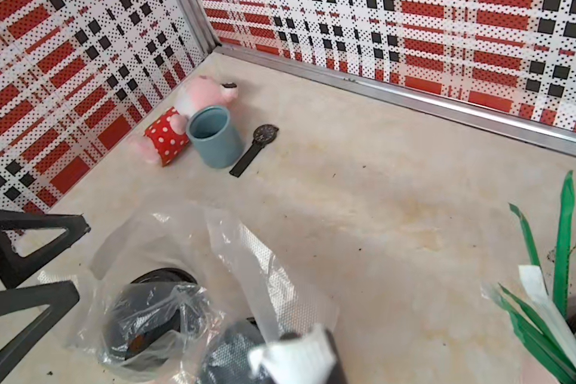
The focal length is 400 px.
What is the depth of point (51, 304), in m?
0.26
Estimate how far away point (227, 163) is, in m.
0.68
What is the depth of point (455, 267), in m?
0.49
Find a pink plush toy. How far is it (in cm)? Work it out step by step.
Pixel: (165, 139)
Opposite edges: (142, 158), (218, 82)
Apparent span = √((218 − 142)² + (158 − 82)²) = 107 px
Physical span ≈ 17.7 cm
Distance = focal length × physical span ÷ apparent span = 400 × 17.7 ÷ 107 = 66.2 cm
